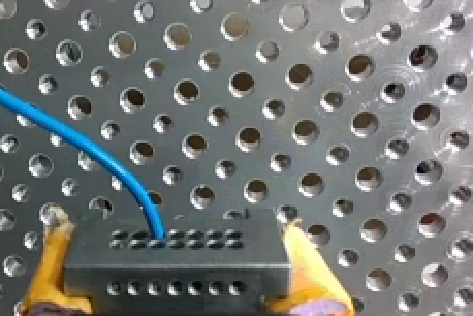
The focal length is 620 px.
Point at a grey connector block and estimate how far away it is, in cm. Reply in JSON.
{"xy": [207, 271], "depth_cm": 11.6}
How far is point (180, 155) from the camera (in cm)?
22.9
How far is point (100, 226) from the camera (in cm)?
13.2
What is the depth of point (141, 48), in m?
0.220
